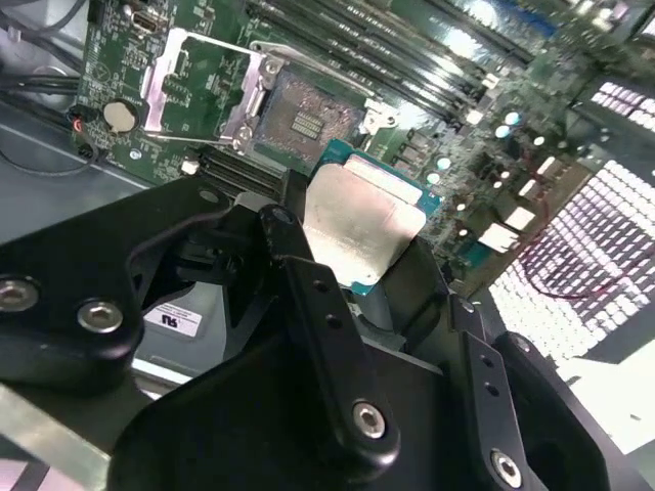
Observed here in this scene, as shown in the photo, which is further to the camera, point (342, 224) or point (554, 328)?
point (554, 328)

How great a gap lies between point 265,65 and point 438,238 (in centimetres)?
17.6

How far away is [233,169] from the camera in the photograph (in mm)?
286

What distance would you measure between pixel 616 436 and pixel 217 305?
512 millimetres

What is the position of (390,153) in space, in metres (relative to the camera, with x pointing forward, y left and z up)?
(0.278, -0.044, 0.061)

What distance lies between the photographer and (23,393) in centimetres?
5.6

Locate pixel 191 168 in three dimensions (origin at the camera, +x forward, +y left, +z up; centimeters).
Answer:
(27.0, 8.9, 5.0)

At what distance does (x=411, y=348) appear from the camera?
0.126 metres

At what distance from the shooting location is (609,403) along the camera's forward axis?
44.5cm

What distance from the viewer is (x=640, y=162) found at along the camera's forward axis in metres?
0.213

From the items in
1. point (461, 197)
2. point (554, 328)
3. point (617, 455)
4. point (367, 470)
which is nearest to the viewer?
point (367, 470)

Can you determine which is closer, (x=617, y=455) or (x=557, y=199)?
(x=617, y=455)

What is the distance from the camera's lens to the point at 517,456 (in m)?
0.072

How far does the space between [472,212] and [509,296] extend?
0.221 feet

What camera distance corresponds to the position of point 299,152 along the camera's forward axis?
0.277 meters

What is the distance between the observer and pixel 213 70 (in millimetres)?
252

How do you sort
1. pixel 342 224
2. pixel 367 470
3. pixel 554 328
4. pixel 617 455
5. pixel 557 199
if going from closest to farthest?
pixel 367 470, pixel 617 455, pixel 342 224, pixel 554 328, pixel 557 199

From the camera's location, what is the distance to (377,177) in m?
0.139

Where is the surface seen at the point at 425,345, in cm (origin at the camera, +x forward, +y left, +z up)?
(11.8, -2.9, -3.0)

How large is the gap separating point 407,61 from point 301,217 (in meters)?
0.168

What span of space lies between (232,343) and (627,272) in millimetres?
193

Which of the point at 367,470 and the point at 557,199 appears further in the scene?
the point at 557,199

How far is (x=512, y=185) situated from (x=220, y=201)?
0.238 m
